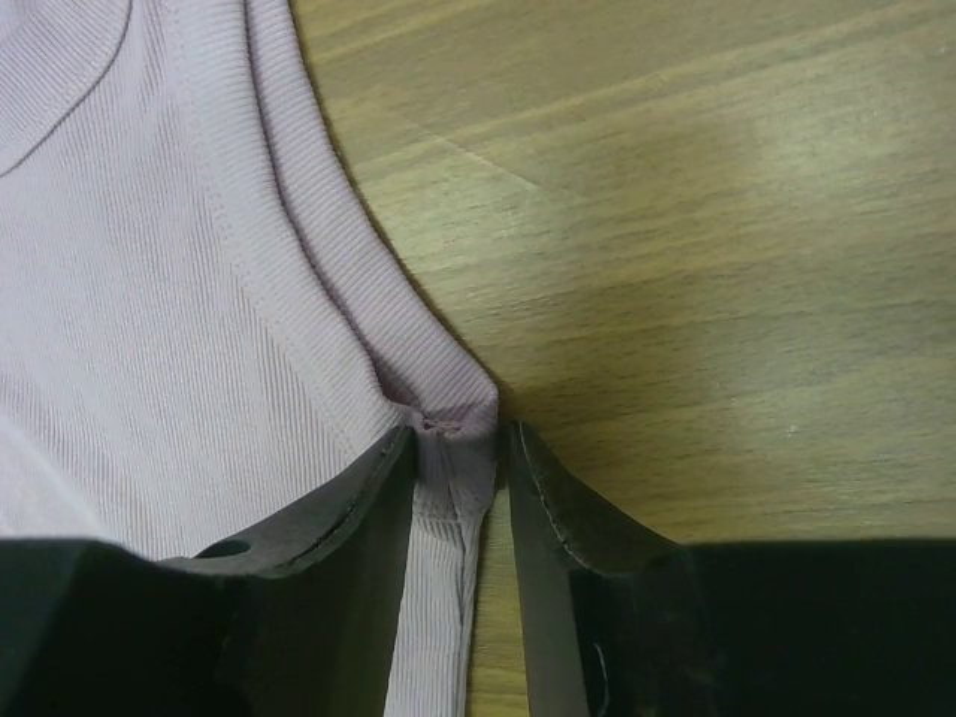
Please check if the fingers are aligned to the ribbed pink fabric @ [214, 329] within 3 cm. no
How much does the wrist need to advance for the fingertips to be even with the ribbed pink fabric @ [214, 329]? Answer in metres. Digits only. 0.036
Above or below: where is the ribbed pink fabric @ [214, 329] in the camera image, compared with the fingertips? above
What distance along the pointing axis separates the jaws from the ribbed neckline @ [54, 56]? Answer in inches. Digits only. 3.5
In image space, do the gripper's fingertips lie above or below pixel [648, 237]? below
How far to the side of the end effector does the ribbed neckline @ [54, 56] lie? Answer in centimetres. left 11.2
